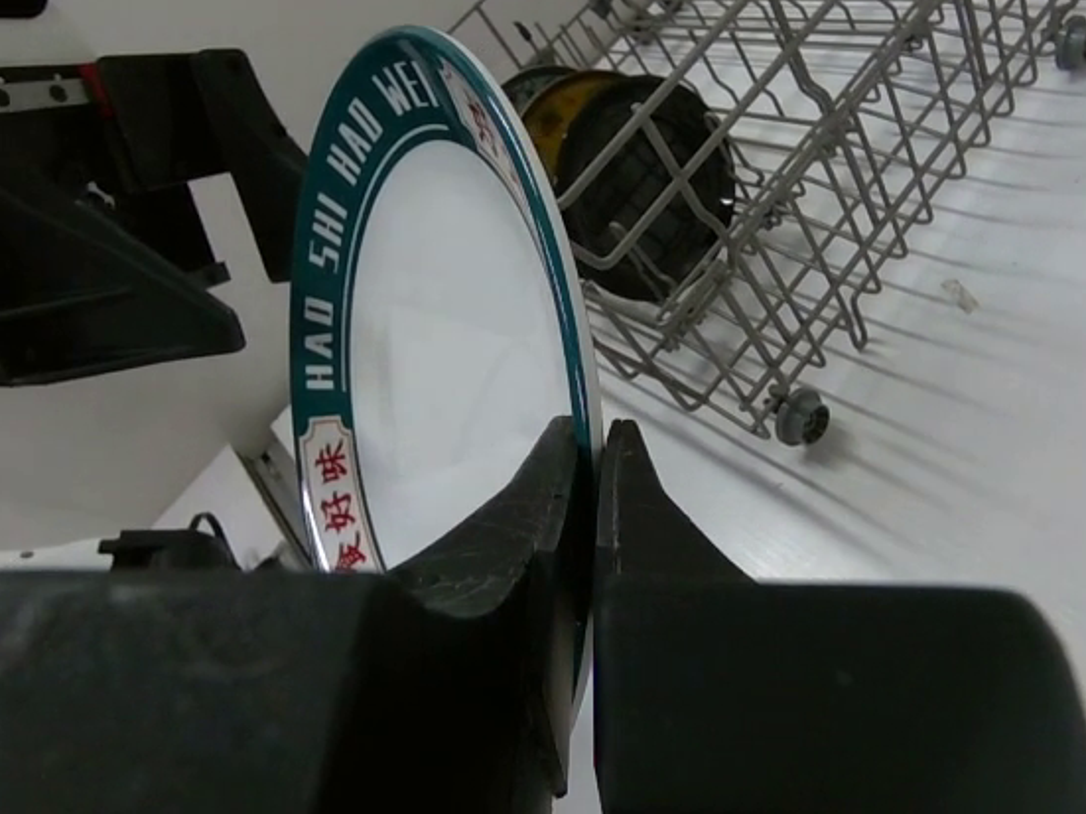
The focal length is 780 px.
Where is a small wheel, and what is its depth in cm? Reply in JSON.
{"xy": [803, 418], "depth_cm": 43.8}
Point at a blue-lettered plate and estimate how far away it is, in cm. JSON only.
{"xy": [440, 339], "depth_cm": 22.8}
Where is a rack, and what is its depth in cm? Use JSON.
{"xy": [856, 16], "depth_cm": 67.7}
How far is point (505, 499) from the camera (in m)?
0.099
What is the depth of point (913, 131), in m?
0.527
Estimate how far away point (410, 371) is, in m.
0.243
